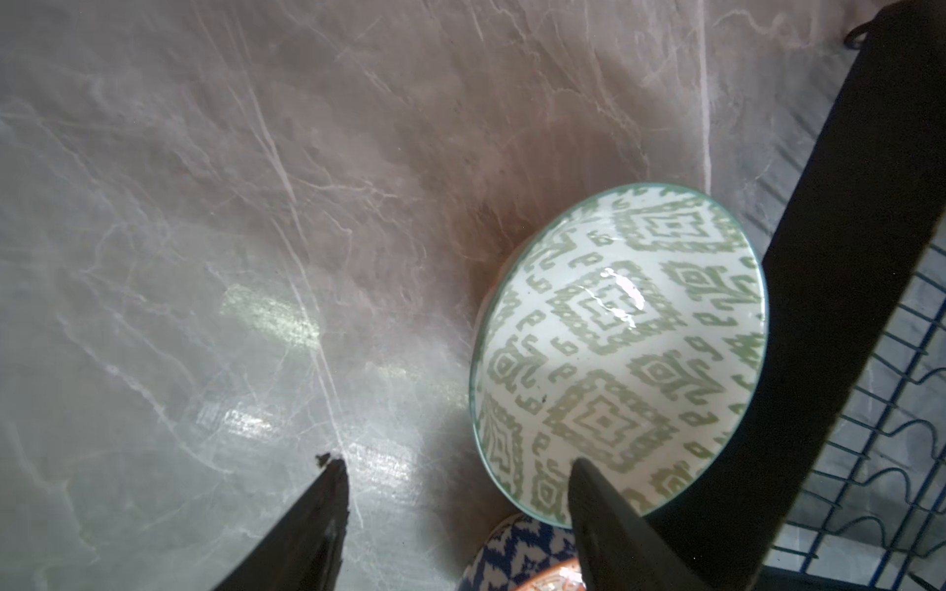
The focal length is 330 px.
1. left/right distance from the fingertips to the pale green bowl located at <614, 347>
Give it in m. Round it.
Right 0.08 metres.
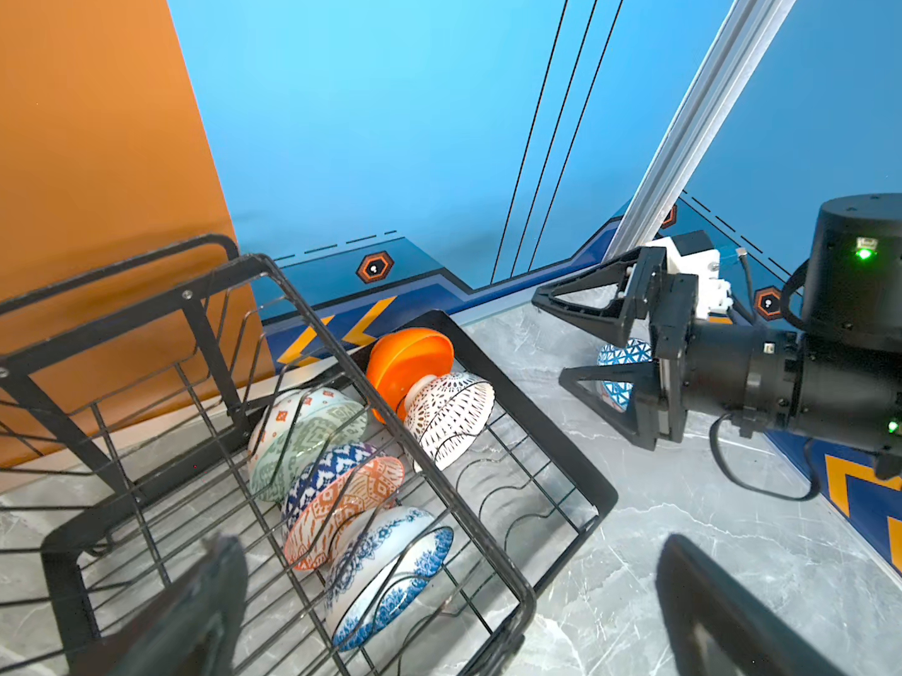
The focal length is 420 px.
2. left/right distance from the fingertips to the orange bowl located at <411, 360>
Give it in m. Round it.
Left 0.04 metres.
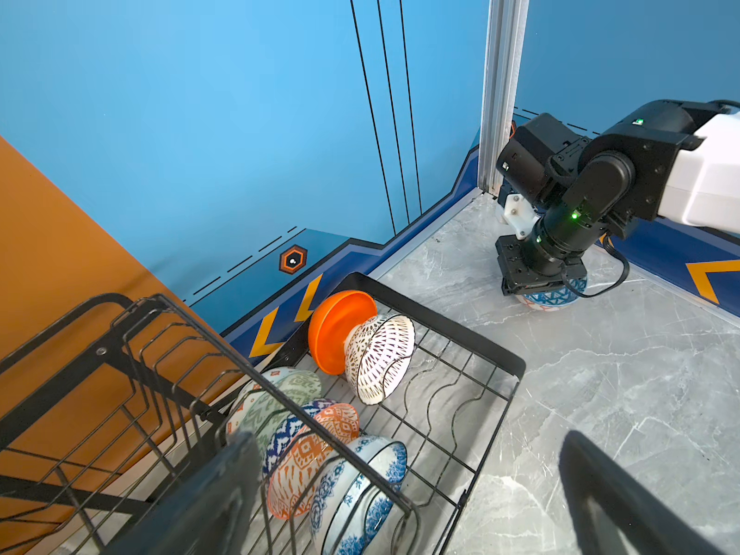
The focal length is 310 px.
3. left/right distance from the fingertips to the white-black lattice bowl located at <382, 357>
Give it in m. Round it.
Left 0.03 metres.
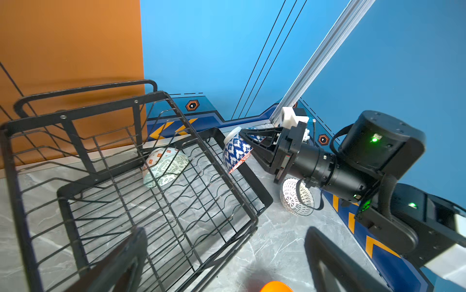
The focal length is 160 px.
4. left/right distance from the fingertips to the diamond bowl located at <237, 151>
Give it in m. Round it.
Right 0.02 metres.
